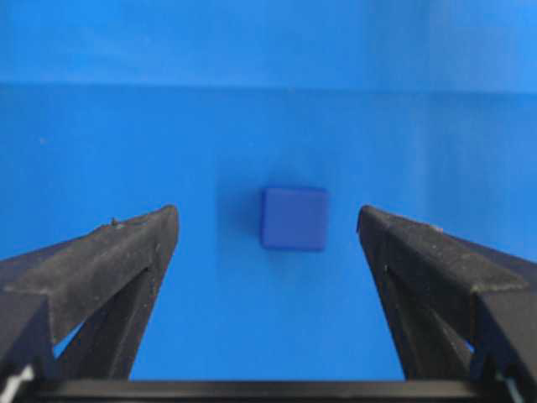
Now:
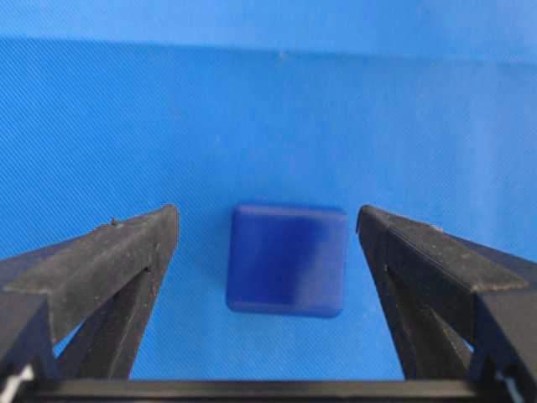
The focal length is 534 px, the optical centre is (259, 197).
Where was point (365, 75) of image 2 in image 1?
[342, 106]
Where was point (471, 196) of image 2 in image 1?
[410, 182]
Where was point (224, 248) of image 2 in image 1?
[254, 217]
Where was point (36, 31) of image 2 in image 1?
[134, 83]
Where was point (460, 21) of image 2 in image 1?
[404, 69]
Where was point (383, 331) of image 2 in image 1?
[353, 267]
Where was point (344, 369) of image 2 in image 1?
[329, 291]
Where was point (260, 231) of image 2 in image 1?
[277, 208]
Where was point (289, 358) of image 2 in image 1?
[295, 284]
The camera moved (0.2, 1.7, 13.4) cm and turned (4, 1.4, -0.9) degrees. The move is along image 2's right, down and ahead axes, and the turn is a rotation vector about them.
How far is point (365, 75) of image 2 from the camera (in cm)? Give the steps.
Same point in image 1: (342, 106)
Lens distortion: small
Without the rotation = (342, 106) rotated by (-4, -1.4, 0.9) degrees = (329, 145)
Shift in y = 145 − 75 = 70 px
Pixels from centre = 145 − 197 = -52 px
Depth = (focal length × move down − pixels from centre × move ahead) / shift = (534 × 1.7 − (-52) × 13.4) / 70 = (907.8 − (-696.8)) / 70 = 1604.6 / 70 = 22.9 cm
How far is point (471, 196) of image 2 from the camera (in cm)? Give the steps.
Same point in image 1: (410, 182)
Lens distortion: small
Without the rotation = (410, 182) rotated by (-4, -1.4, 0.9) degrees = (396, 222)
Shift in x = 396 − 471 = -75 px
Pixels from centre = 396 − 259 = 137 px
Depth = (focal length × move right − pixels from centre × move ahead) / shift = (534 × 0.2 − 137 × 13.4) / (-75) = (106.8 − 1835.8) / (-75) = -1729 / (-75) = 23.1 cm
